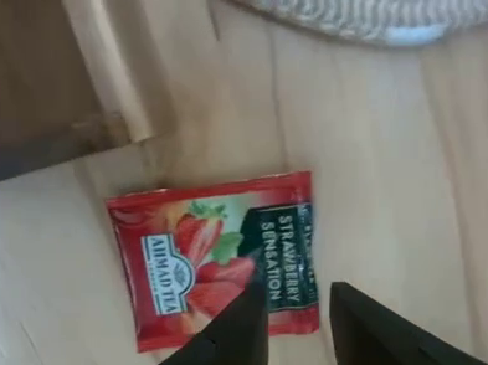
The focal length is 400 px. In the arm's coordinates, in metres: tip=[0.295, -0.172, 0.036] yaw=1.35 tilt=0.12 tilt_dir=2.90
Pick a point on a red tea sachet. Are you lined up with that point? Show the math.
Red tea sachet: at (214, 240)
Where the gripper would land: (288, 248)
Offset right in the picture ~ -0.028 m
Offset up in the picture ~ 0.004 m
Picture right, in the arm's axes = (cos(yaw), sin(yaw)) = (cos(1.35), sin(1.35)) = (0.219, 0.976)
Picture up, in the arm's axes = (-sin(yaw), cos(yaw)) = (-0.976, 0.219)
Move = offset right * picture right + offset up * picture up = -0.028 * (0.219, 0.976) + 0.004 * (-0.976, 0.219) = (-0.010, -0.026) m
Goal = tip + move = (0.295, -0.172) + (-0.010, -0.026) = (0.285, -0.198) m
Length of the move = sqrt((-0.010)**2 + (-0.026)**2) = 0.028 m
Lined up (within 0.02 m)? 0.028 >= 0.02, so no
